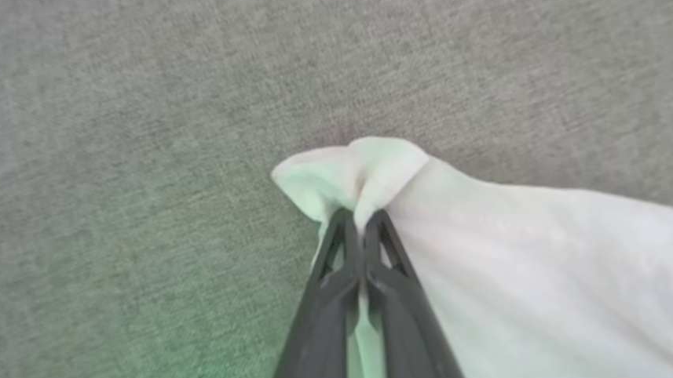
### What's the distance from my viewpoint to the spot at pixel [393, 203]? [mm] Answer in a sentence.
The depth of the spot at pixel [393, 203] is 112 millimetres.

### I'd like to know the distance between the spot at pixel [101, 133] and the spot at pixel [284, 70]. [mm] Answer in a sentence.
The distance of the spot at pixel [101, 133] from the spot at pixel [284, 70] is about 60 millimetres.

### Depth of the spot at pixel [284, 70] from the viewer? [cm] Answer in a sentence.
From where the picture was taken, the spot at pixel [284, 70] is about 12.0 centimetres away.

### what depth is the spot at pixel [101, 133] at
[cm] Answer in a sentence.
Relative to the camera, the spot at pixel [101, 133] sits at a depth of 12.4 centimetres.

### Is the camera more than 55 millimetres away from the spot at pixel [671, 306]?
yes

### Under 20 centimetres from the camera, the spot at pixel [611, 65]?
yes

